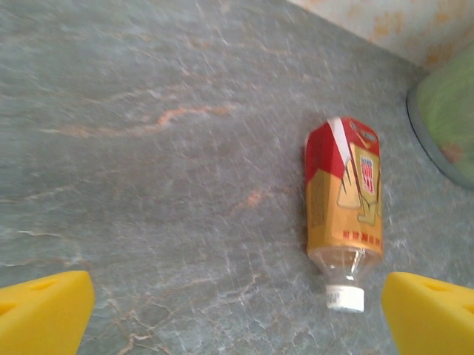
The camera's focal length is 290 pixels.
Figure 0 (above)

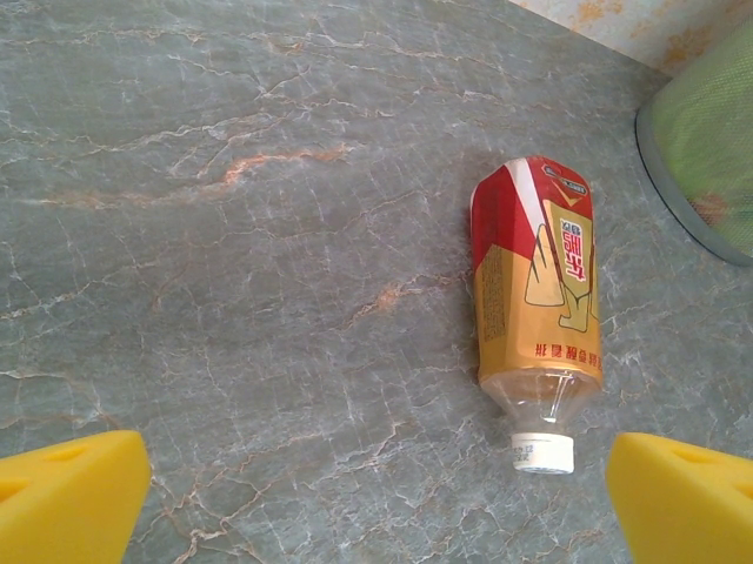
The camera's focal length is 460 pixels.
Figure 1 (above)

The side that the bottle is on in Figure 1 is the right.
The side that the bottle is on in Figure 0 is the right.
